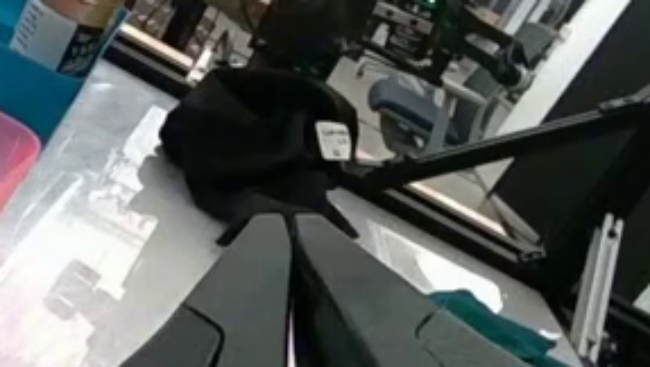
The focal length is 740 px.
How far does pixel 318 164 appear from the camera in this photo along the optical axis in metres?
0.65

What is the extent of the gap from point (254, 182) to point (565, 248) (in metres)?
0.41

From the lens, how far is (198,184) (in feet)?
1.88

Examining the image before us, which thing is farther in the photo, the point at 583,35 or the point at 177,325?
the point at 583,35

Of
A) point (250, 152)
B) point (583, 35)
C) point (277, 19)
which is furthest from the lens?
point (583, 35)

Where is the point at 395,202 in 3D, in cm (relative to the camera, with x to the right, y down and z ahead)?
(7.2, 1.9, 80.2)

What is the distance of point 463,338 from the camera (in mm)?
72

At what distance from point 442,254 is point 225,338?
71.9cm

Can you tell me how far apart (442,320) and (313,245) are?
0.02m

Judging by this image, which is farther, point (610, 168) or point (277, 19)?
point (610, 168)

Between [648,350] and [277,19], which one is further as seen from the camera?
[648,350]

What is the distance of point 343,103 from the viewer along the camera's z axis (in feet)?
2.30

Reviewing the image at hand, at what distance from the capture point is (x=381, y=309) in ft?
0.25

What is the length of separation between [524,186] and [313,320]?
468.5 cm

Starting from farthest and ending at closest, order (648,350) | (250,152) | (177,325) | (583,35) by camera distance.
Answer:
(583,35), (648,350), (250,152), (177,325)

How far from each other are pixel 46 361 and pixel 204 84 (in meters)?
0.34

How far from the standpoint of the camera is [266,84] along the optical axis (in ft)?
2.14

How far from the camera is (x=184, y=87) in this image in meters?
0.75

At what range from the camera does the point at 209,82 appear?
2.047 ft

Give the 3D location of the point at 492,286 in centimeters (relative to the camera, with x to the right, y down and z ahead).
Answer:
(16.5, 10.2, 77.9)

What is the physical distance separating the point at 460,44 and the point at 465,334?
1.89m

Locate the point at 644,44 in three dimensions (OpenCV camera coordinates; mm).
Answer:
(1539, -686, 3750)

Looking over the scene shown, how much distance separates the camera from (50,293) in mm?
373
